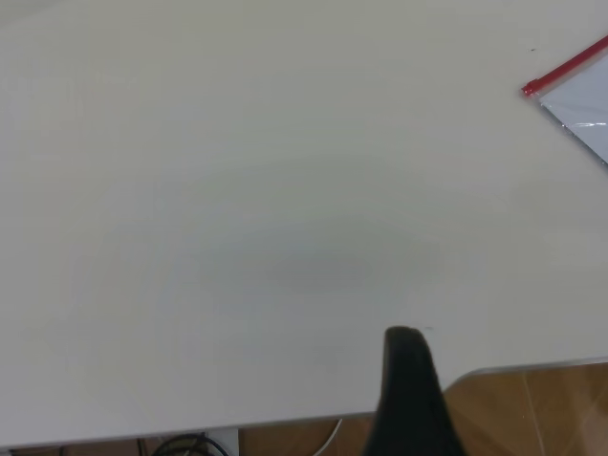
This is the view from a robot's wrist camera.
1. Is the spot at pixel (458,121) nearer the camera than the spot at pixel (242,365), or is it the reverse? Use a full sentence.
Out of the spot at pixel (458,121) and the spot at pixel (242,365), closest to the camera is the spot at pixel (242,365).
2. Is the spot at pixel (498,346) less than 100 cm out from the lens?
yes
3. camera to the bag seen at (586,114) distance pls
Use a full sentence.
The distance between the camera and the bag seen at (586,114) comes out to 55.4 cm.
4. The spot at pixel (277,202) is how far from the camera? Use a full sentence.
In this image, the depth of the spot at pixel (277,202) is roughly 52.3 cm.
5. Range to the spot at pixel (115,242)? Use a full sentence.
Relative to the camera, the spot at pixel (115,242) sits at a depth of 50.9 cm.
